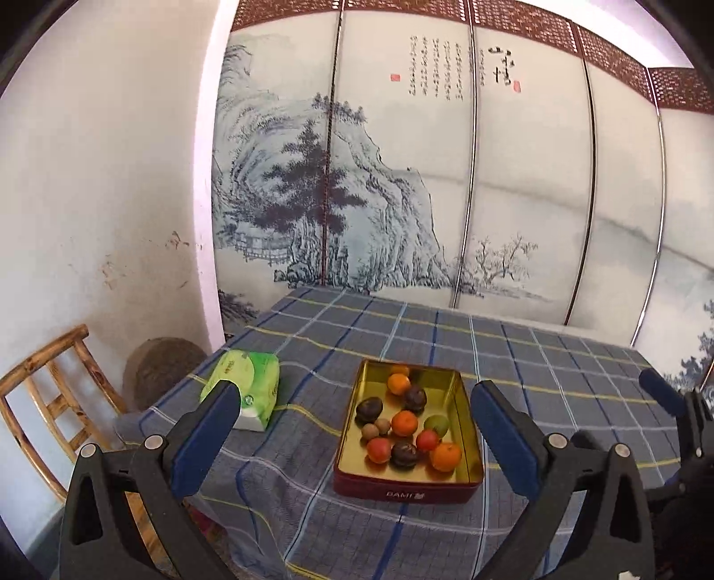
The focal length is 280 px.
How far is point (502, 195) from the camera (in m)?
0.797
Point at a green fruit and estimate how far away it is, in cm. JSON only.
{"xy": [437, 424], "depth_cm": 35.1}
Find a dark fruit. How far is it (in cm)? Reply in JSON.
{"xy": [370, 408], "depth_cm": 38.7}
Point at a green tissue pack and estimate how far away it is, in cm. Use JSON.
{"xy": [254, 373], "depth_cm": 38.5}
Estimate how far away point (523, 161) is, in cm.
73.0
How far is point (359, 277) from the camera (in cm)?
99.6
